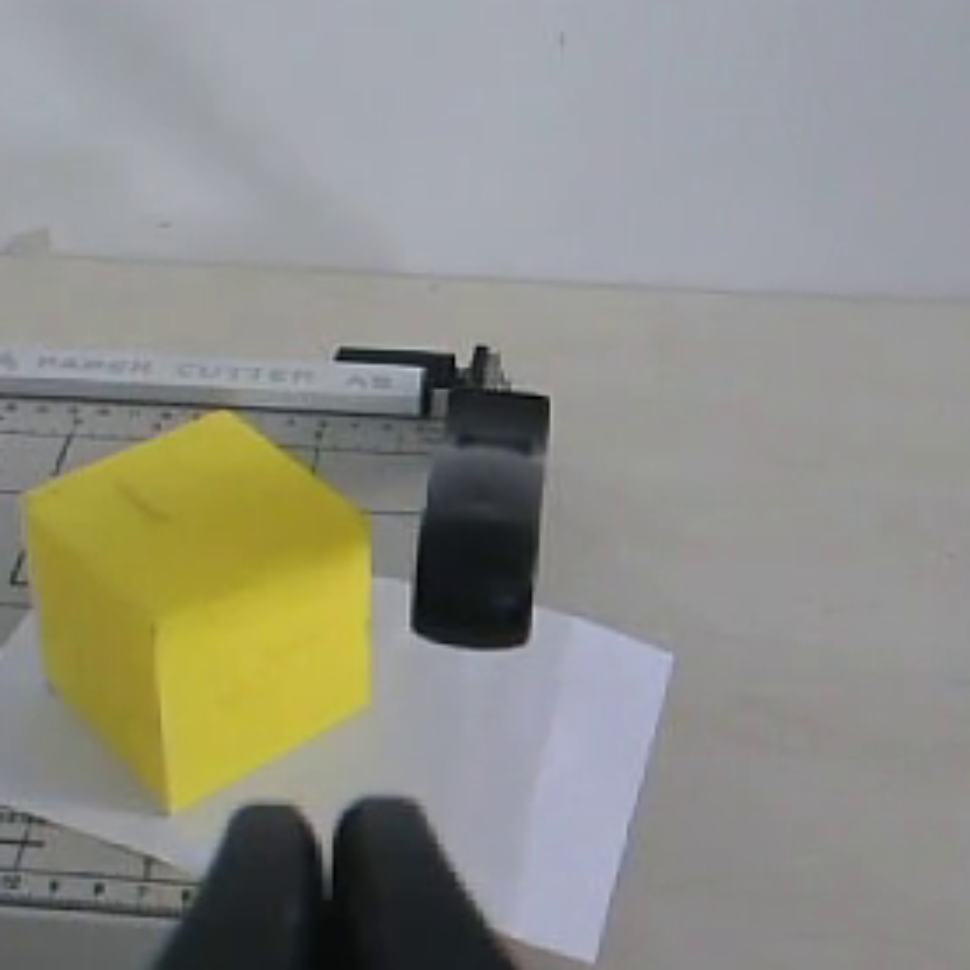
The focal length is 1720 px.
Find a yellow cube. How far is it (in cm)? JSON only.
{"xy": [197, 569], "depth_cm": 39.9}
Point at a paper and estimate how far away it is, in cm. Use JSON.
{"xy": [527, 744], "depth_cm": 43.7}
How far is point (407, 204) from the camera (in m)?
0.686
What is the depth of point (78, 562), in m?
0.404
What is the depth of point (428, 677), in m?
0.452
